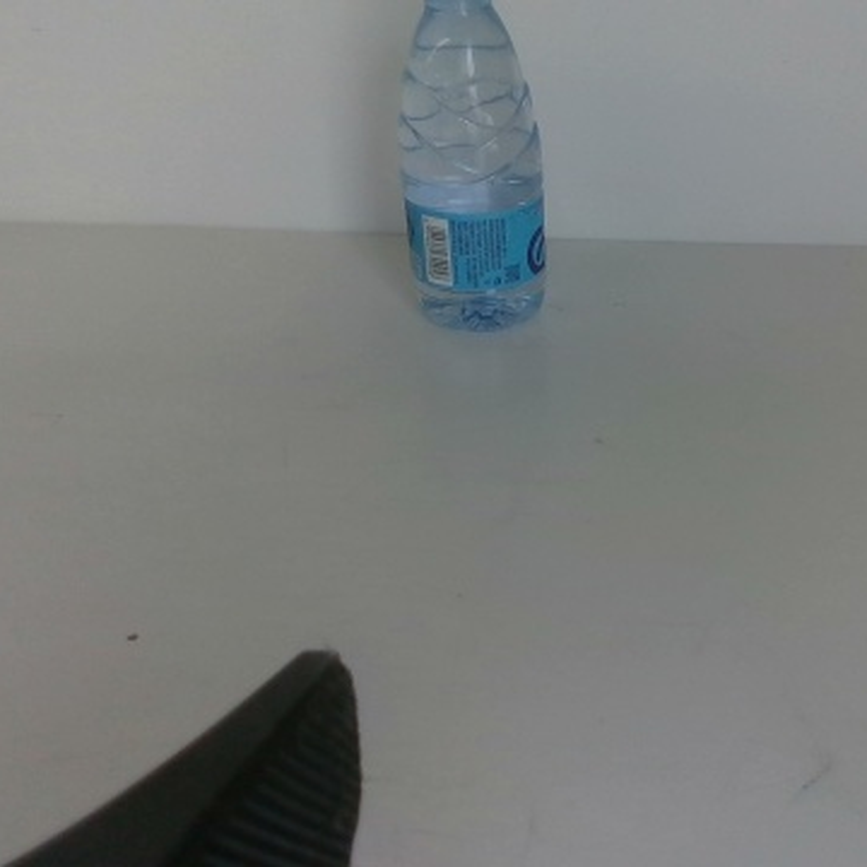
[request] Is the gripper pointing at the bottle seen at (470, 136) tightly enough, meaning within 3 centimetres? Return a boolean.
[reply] False
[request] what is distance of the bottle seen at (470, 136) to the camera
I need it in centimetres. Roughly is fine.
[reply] 49 centimetres.
